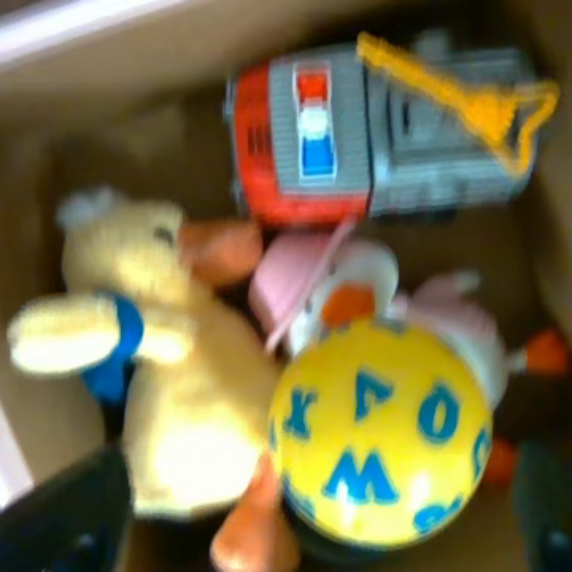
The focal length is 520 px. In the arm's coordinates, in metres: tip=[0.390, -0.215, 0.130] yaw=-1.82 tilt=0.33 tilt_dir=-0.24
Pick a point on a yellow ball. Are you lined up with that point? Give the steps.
Yellow ball: pixel (382, 420)
Spot straight below the gripper: (322, 394)
Offset right in the image ≈ 0.016 m
Offset up in the image ≈ -0.005 m
Image right, in the arm's axes = (cos(yaw), sin(yaw)) = (cos(-1.82), sin(-1.82)) = (-0.247, -0.969)
Image up, in the arm's axes = (-sin(yaw), cos(yaw)) = (0.969, -0.247)
Move = offset right * image right + offset up * image up = 0.016 * (-0.247, -0.969) + (-0.005) * (0.969, -0.247) = (-0.009, -0.014) m
Target = tip + move = (0.390, -0.215) + (-0.009, -0.014) = (0.381, -0.229) m
Distance to move = sqrt((-0.009)^2 + (-0.014)^2) = 0.017 m
Lined up (within 0.02 m)? 0.017 < 0.02, so yes
